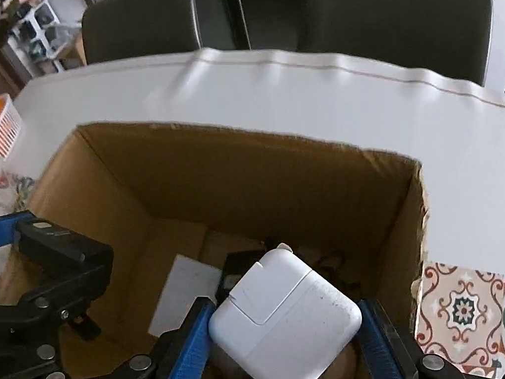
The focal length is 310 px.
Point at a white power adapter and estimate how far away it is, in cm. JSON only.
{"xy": [282, 322], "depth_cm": 10.2}
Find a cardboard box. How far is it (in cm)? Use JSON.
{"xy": [158, 192], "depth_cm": 24.9}
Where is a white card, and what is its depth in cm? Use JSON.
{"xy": [191, 280], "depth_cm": 26.5}
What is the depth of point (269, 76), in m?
0.408
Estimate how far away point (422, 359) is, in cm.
7.5
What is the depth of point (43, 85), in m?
0.549
